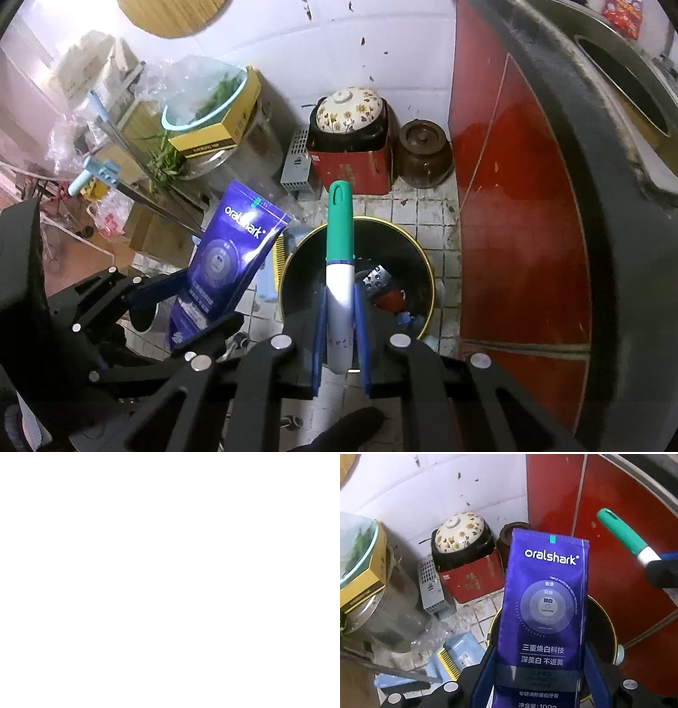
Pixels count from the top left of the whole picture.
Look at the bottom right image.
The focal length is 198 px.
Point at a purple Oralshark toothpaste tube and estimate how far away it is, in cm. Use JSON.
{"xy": [542, 621], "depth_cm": 11.1}
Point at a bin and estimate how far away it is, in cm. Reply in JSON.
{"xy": [604, 621], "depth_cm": 38.2}
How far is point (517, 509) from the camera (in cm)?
94.5
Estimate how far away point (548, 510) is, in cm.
73.0
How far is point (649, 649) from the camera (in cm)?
46.9
